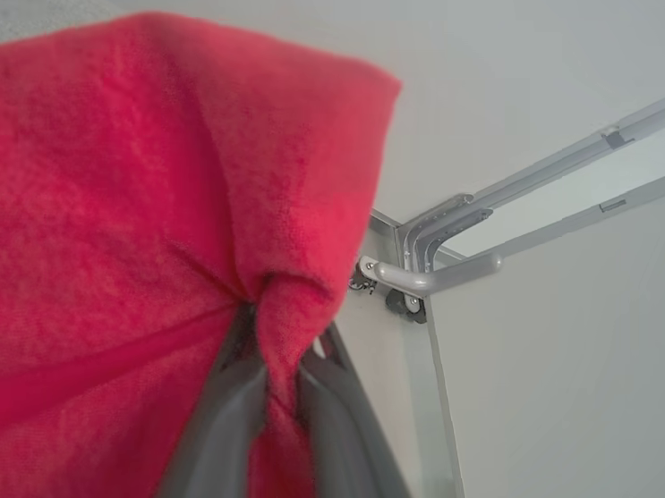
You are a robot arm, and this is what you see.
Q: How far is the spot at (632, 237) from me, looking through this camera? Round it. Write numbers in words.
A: Sixty-six centimetres.
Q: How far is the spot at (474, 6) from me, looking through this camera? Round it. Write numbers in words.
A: Fifty-eight centimetres.
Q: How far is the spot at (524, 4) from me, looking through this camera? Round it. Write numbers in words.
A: Fifty-eight centimetres.
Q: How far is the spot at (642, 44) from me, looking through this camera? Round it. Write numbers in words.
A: Sixty-three centimetres.
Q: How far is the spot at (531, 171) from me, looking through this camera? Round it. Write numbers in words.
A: Eighty-two centimetres.
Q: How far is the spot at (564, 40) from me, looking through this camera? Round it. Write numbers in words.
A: Sixty-two centimetres.
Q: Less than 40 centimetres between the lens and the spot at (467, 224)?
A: No.
